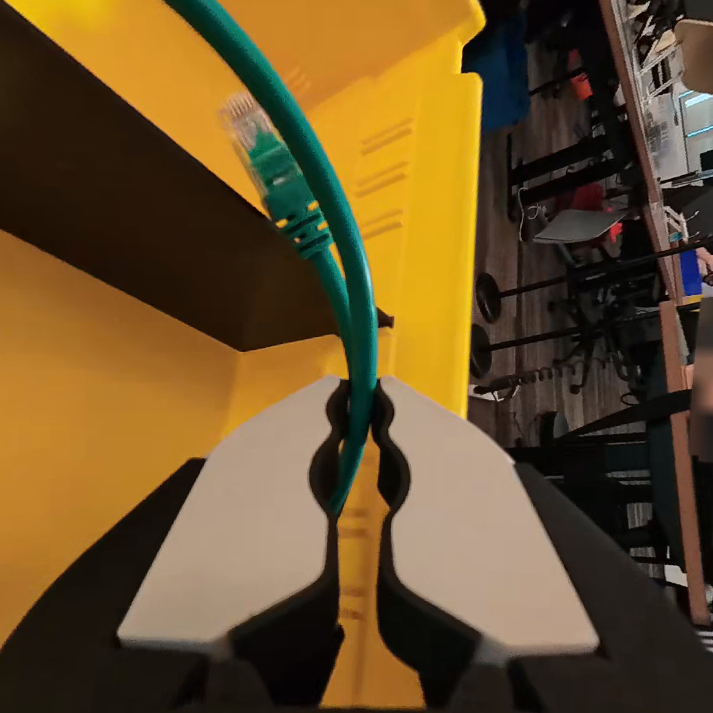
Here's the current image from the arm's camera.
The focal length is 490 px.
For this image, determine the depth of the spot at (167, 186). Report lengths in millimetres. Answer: approx. 128 mm
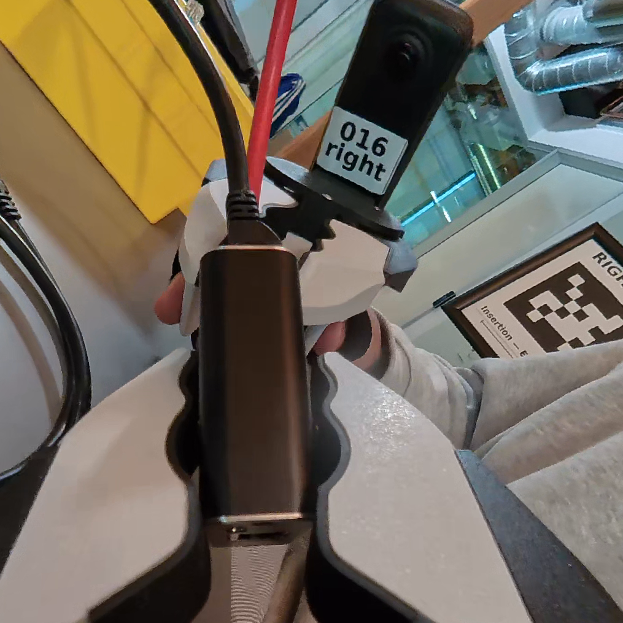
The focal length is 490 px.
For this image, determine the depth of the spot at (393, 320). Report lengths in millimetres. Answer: approx. 3762 mm
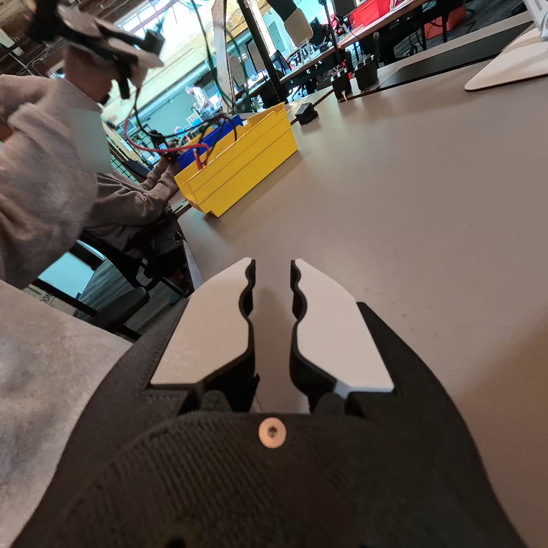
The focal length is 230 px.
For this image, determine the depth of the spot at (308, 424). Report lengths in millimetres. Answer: approx. 52 mm
